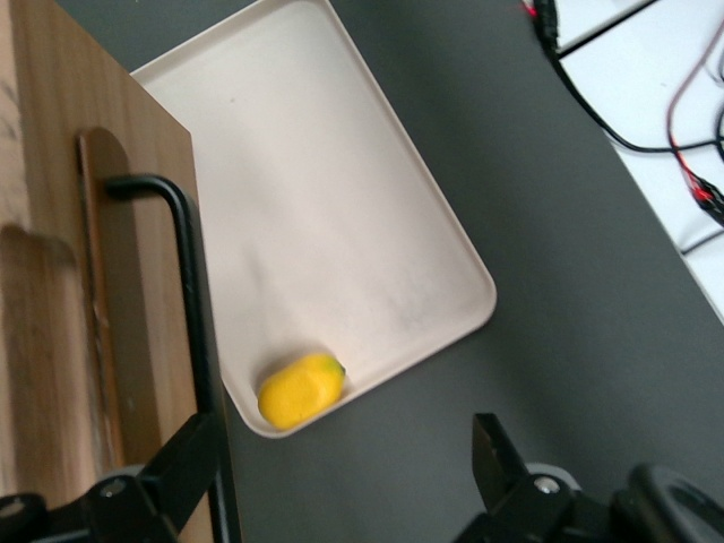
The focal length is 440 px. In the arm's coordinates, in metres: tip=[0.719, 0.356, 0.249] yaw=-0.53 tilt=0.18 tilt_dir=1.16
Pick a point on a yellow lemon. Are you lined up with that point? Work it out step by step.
Yellow lemon: at (302, 389)
Going straight down, the gripper lands at: (365, 342)
Gap right in the picture ~ -0.053 m
Gap up in the picture ~ -0.036 m
Picture right, in the arm's axes = (cos(yaw), sin(yaw)) = (cos(-0.53), sin(-0.53)) = (0.863, -0.506)
Picture up, in the arm's axes = (-sin(yaw), cos(yaw)) = (0.506, 0.863)
Move = gap right * picture right + gap up * picture up = -0.053 * (0.863, -0.506) + (-0.036) * (0.506, 0.863) = (-0.064, -0.004) m
Goal = tip + move = (0.719, 0.356) + (-0.064, -0.004) = (0.655, 0.352) m
Length of the move = sqrt((-0.064)**2 + (-0.004)**2) = 0.064 m
Lined up (within 0.02 m)? 0.064 >= 0.02, so no
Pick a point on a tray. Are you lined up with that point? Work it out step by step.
Tray: at (341, 253)
Going straight down, the gripper lands at: (365, 342)
Gap right in the picture ~ -0.022 m
Gap up in the picture ~ 0.085 m
Picture right, in the arm's axes = (cos(yaw), sin(yaw)) = (cos(-0.53), sin(-0.53)) = (0.863, -0.506)
Picture up, in the arm's axes = (-sin(yaw), cos(yaw)) = (0.506, 0.863)
Move = gap right * picture right + gap up * picture up = -0.022 * (0.863, -0.506) + 0.085 * (0.506, 0.863) = (0.024, 0.084) m
Goal = tip + move = (0.719, 0.356) + (0.024, 0.084) = (0.743, 0.440) m
Length of the move = sqrt(0.024**2 + 0.084**2) = 0.087 m
Lined up (within 0.02 m)? 0.087 >= 0.02, so no
